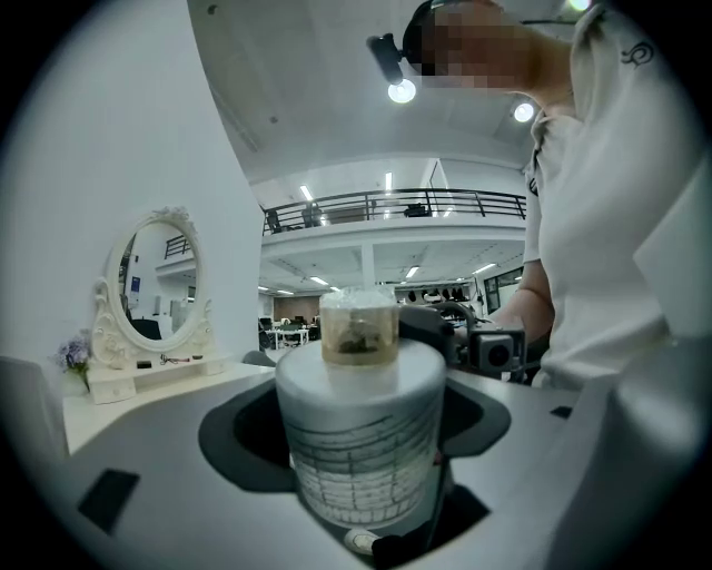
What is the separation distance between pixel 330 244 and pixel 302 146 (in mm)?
3001

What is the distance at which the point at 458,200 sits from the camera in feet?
11.22

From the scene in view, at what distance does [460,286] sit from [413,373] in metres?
6.89

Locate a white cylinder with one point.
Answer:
[358,446]

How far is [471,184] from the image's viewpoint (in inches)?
146.58

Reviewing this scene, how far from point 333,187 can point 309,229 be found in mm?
2539

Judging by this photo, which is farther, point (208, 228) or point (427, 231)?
point (427, 231)

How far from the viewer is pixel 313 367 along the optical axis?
7.9 centimetres

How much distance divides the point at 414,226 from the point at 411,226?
0.07 meters

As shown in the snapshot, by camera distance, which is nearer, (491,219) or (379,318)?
(379,318)

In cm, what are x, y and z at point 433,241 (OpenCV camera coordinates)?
(158.1, -90.2, 318.6)

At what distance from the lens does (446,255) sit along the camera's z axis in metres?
3.85

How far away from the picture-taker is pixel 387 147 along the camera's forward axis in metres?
3.69

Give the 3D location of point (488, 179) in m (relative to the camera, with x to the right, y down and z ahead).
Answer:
(3.897, -3.091, 3.656)

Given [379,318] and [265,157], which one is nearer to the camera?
[379,318]

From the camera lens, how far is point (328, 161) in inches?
158.89

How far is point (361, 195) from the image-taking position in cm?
371.7

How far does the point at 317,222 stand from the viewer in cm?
374.9
